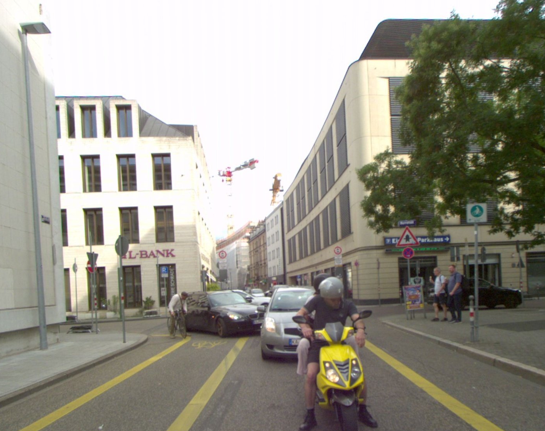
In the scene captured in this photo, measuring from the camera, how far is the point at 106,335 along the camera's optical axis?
13719mm

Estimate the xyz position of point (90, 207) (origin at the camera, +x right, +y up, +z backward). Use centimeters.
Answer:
(-1246, 41, -2522)

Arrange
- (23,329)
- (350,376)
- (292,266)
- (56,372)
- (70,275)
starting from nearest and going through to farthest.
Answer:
(350,376) < (56,372) < (23,329) < (70,275) < (292,266)

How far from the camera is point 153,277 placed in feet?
80.2

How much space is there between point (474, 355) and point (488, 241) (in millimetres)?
22824

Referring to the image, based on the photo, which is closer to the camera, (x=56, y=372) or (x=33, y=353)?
(x=56, y=372)

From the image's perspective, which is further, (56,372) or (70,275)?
(70,275)

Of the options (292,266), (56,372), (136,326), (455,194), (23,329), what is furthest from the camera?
(292,266)

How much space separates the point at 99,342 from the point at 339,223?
25.1 meters

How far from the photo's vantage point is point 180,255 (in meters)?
24.9

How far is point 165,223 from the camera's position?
83.6ft

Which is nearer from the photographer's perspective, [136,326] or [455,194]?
[455,194]

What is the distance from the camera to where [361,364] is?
3.18 metres

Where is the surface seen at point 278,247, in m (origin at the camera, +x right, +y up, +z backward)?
(1.26, -6.64, -70.63)

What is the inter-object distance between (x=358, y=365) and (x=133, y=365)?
258 inches

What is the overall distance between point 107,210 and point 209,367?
2098 cm

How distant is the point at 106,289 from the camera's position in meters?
27.1

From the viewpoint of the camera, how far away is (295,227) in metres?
56.5

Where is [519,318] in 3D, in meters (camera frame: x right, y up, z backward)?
(8.33, -3.43, -11.29)

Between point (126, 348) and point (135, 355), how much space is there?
950 millimetres

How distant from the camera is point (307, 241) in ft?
158

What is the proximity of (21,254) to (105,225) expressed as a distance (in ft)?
53.9

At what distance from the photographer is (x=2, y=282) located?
8415 mm
